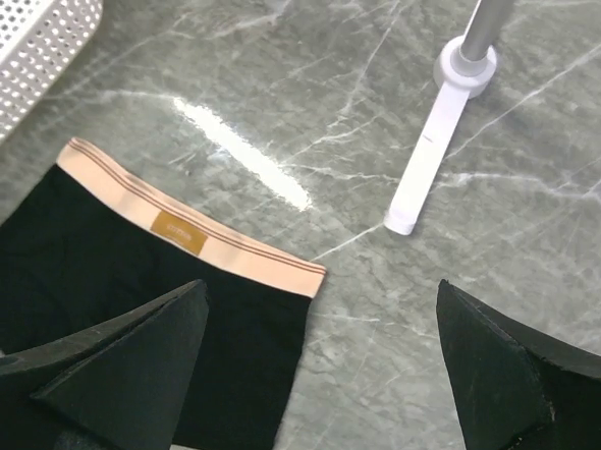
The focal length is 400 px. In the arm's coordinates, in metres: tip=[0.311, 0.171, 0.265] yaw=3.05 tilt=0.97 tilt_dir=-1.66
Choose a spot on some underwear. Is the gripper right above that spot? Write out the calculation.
Underwear: pixel (96, 243)
Going straight down, the gripper lands at: (331, 285)
Offset right in the picture ≈ -0.236 m
Offset up in the picture ≈ 0.040 m
Picture right, in the arm's axes = (cos(yaw), sin(yaw)) = (cos(3.05), sin(3.05)) = (-0.996, 0.091)
Picture up, in the arm's axes = (-sin(yaw), cos(yaw)) = (-0.091, -0.996)
Move = offset right · picture right + offset up · picture up = -0.236 · (-0.996, 0.091) + 0.040 · (-0.091, -0.996) = (0.231, -0.061) m
New position = tip + move = (0.311, 0.171) + (0.231, -0.061) = (0.542, 0.110) m
Length of the move = √(0.231² + (-0.061)²) = 0.239 m
Lined up (within 0.02 m)? 0.239 ≥ 0.02, so no
